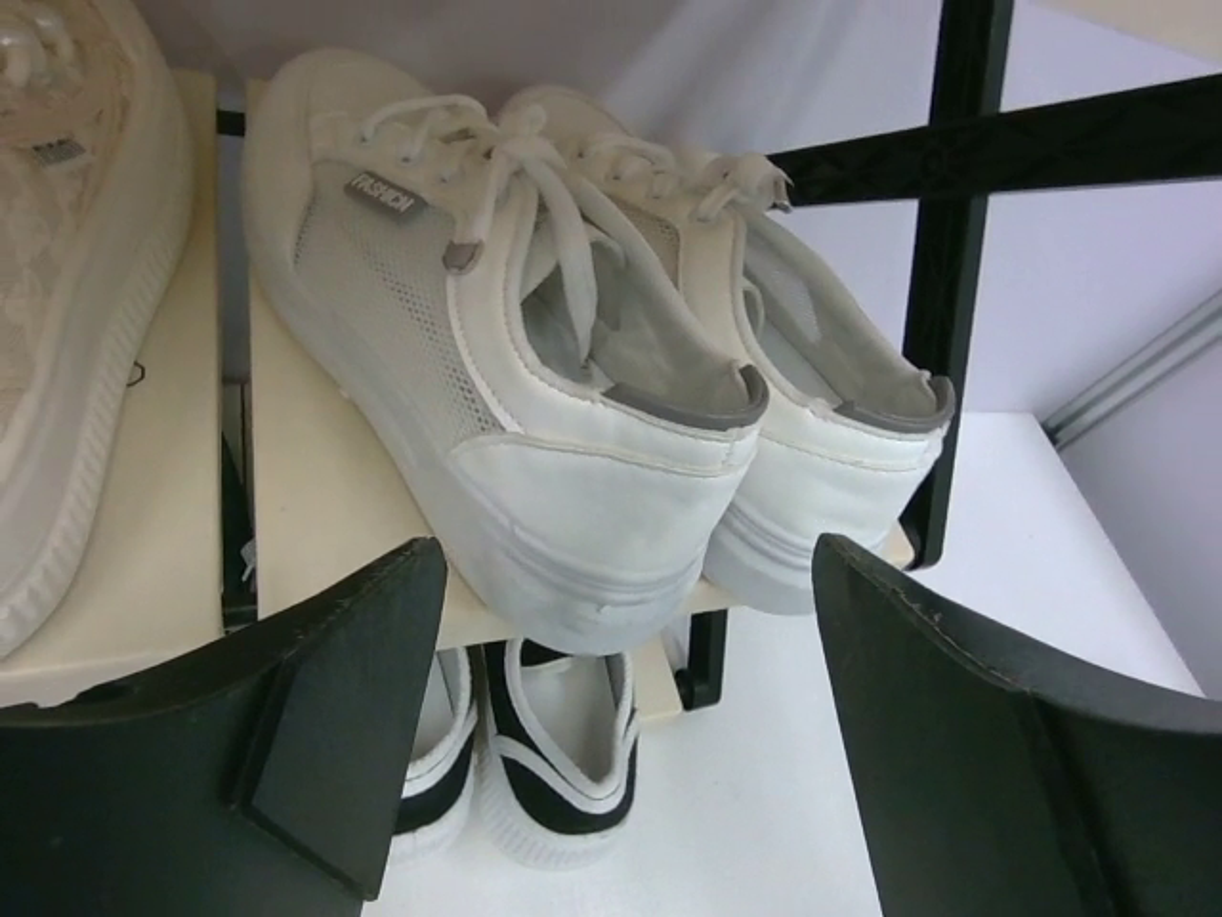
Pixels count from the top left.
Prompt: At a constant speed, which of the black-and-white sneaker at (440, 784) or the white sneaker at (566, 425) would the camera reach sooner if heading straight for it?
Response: The white sneaker

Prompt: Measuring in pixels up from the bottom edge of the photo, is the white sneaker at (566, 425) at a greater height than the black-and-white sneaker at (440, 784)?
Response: Yes

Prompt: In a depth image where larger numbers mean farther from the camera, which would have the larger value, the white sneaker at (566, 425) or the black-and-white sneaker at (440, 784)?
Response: The black-and-white sneaker

